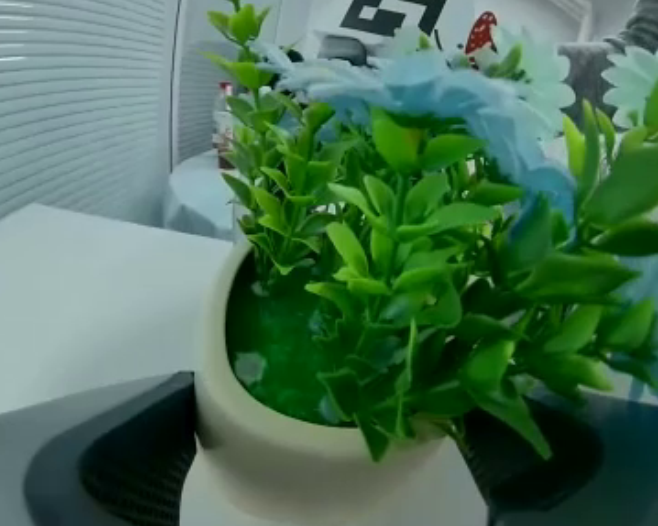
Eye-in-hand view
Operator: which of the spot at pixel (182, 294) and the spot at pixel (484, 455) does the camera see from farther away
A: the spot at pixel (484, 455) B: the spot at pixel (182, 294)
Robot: B: the spot at pixel (182, 294)
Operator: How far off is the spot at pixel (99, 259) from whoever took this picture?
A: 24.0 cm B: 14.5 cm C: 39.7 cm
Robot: A: 24.0 cm
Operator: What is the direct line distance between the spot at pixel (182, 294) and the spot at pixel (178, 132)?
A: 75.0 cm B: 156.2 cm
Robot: A: 75.0 cm
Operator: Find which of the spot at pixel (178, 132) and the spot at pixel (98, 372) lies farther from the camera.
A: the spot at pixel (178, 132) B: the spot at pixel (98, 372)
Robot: A: the spot at pixel (178, 132)
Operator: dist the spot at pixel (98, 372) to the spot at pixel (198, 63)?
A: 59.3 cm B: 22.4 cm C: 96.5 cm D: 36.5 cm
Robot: C: 96.5 cm
